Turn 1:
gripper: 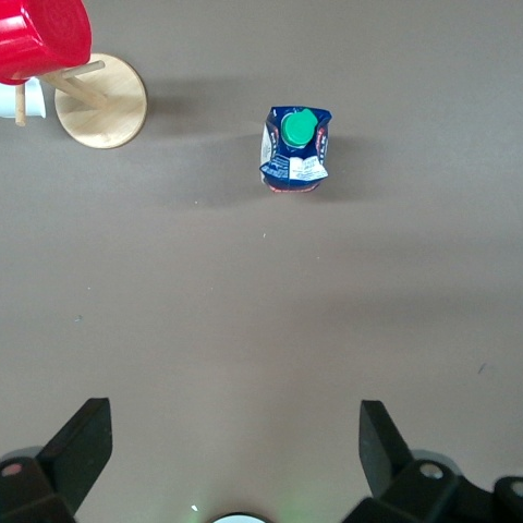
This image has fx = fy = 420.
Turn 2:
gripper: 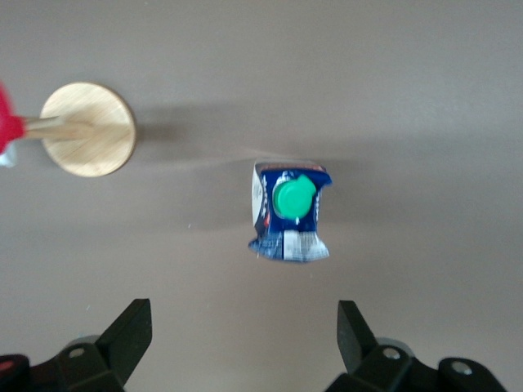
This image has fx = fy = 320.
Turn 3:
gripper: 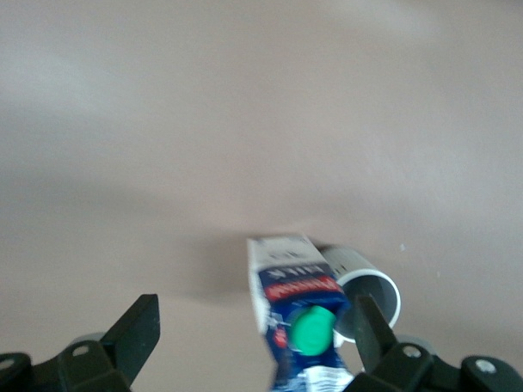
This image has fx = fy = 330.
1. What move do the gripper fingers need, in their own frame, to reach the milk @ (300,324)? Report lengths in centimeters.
Right by 2.7 cm, down by 4.2 cm, forward by 7.2 cm
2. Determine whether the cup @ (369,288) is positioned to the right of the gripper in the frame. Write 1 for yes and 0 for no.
1
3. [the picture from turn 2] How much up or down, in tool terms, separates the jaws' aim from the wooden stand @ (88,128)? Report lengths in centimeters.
Up by 13.2 cm
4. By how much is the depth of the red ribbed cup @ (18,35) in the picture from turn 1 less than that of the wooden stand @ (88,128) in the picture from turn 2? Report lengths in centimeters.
11.9 cm
